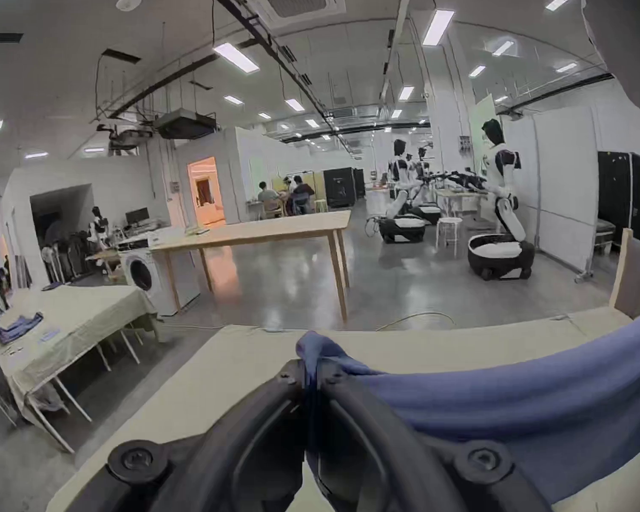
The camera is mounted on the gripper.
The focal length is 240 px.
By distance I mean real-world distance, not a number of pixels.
(1) What's the spatial distance between the spot at pixel (173, 313) and the spot at pixel (440, 142)?
Solution: 588 cm
(2) Judging by depth only, is the spot at pixel (176, 411) nearer to the viewer than the spot at pixel (134, 140)? (Y/N)
Solution: Y
(3) What's the camera's distance to the spot at pixel (173, 313)?
Solution: 213 cm
(4) Which is further into the scene, the spot at pixel (347, 280) or the spot at pixel (189, 381)?
Solution: the spot at pixel (347, 280)
(5) The spot at pixel (440, 142) and the spot at pixel (311, 304): which of them is farther from the lens?
Solution: the spot at pixel (440, 142)
